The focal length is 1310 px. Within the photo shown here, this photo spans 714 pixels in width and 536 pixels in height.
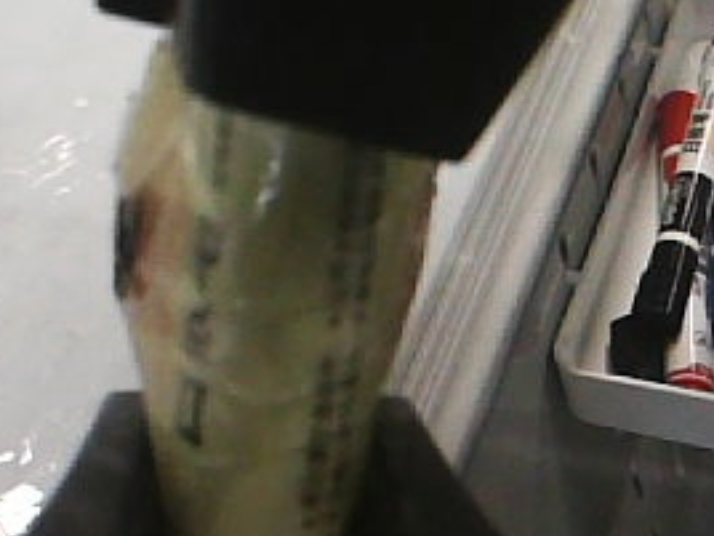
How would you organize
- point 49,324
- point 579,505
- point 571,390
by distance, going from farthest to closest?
point 579,505
point 571,390
point 49,324

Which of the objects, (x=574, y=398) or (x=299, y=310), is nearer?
(x=299, y=310)

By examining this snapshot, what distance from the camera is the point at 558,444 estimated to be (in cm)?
45.5

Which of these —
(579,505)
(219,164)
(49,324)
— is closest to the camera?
(219,164)

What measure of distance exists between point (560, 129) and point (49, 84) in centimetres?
12.0

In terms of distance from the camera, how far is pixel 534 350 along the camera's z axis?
43.2cm

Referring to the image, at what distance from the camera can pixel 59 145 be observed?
0.24 m

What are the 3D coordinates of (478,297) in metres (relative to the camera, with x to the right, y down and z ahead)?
(0.025, 0.006, 0.274)

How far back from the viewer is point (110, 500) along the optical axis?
0.09 metres

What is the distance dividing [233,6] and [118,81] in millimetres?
183

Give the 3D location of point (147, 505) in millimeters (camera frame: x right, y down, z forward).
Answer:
(-15, 17, 94)

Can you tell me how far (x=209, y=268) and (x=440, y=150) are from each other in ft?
0.07

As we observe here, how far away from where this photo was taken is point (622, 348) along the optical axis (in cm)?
44.7

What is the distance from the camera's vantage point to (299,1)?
0.08 metres

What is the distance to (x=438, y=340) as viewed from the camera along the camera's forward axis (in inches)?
10.52

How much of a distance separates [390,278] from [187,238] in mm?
16

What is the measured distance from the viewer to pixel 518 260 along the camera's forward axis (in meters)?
0.28

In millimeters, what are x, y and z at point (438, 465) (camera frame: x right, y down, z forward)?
(6, 15, 103)

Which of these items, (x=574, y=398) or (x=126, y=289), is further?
(x=574, y=398)

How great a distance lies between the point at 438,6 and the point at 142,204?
34 millimetres

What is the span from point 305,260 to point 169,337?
0.045 ft

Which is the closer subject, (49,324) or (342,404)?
(342,404)

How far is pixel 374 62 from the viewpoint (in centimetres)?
8.1
